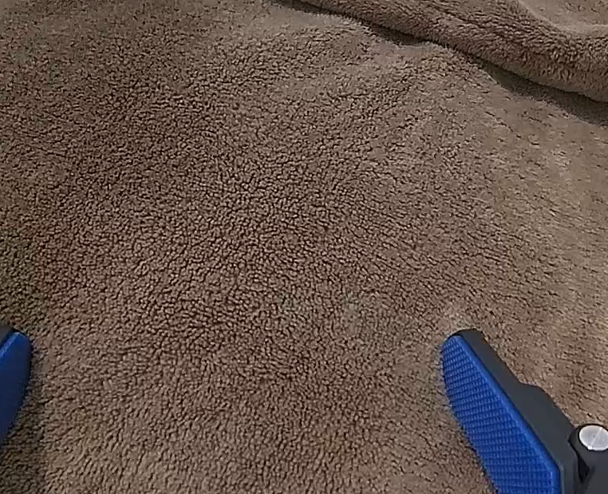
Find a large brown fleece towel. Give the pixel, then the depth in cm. (227,124), 15.3 cm
